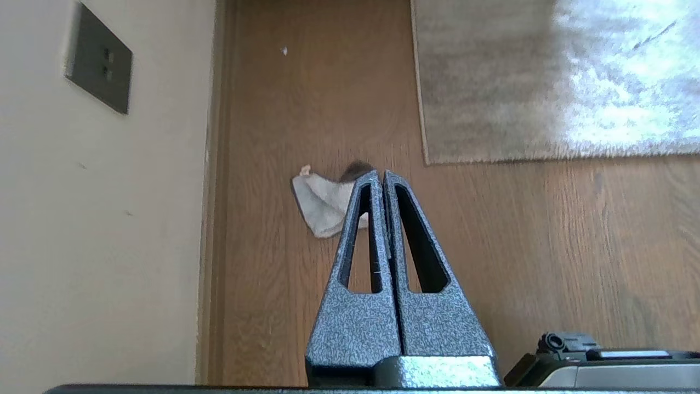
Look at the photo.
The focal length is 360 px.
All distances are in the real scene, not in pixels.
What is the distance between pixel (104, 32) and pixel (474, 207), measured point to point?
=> approx. 63.5 centimeters
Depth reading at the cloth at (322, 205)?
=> approx. 68.6 centimeters
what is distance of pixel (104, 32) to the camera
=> approx. 39.0 centimeters
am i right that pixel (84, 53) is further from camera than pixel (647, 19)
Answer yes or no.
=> no
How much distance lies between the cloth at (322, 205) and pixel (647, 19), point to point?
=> approx. 80.8 centimeters
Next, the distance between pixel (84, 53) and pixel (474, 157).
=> approx. 63.4 centimeters
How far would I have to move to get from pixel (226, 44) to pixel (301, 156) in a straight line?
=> approx. 28.9 centimeters
